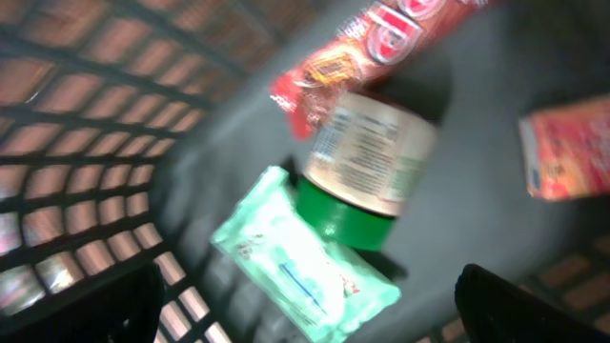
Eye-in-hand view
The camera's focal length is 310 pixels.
Q: Sideways adjustment for the red packet at (564, 131)? Use metres. Digits only. Count right as positive.
A: 0.150
Q: What's the distance from the claw tips to the barcode at (334, 130)? Use metres. Digits only.
A: 0.102
Q: How far do you have to raise or lower the gripper, in its own frame, to point straight at the red packet at (564, 131)? Use metres. Digits only. Positive means up.
A: 0.015
Q: How far are you from the teal packet at (329, 291)? Measure from the fingertips. Use metres. Digits only.
A: 0.130
Q: how far till the fingertips are even with the red packet at (564, 131)
Use metres. Digits only.
A: 0.100
